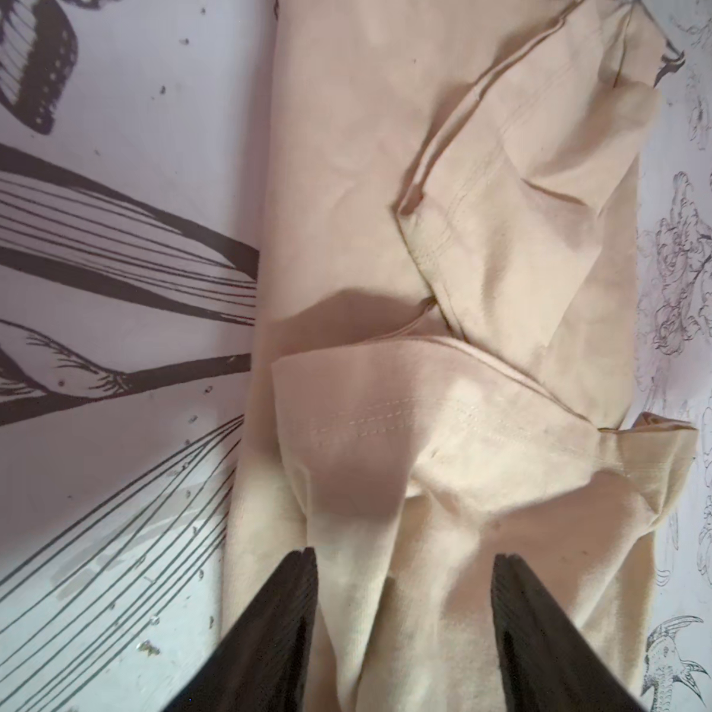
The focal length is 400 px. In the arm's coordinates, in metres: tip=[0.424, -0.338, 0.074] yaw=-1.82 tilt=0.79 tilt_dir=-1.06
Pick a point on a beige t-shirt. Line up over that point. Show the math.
Beige t-shirt: at (434, 446)
Spot straight below the gripper: (355, 538)
Gap right in the image ≈ 0.032 m
Gap up in the image ≈ 0.021 m
Image right, in the arm's axes = (cos(yaw), sin(yaw)) = (cos(-1.82), sin(-1.82)) = (-0.247, -0.969)
Image up, in the arm's axes = (-sin(yaw), cos(yaw)) = (0.969, -0.247)
Move = gap right × image right + gap up × image up = 0.032 × (-0.247, -0.969) + 0.021 × (0.969, -0.247) = (0.012, -0.036) m
Target = tip + move = (0.424, -0.338) + (0.012, -0.036) = (0.436, -0.374) m
Distance to move = √(0.012² + (-0.036)²) = 0.038 m
Lined up before the move (within 0.02 m)? 0.038 ≥ 0.02, so no
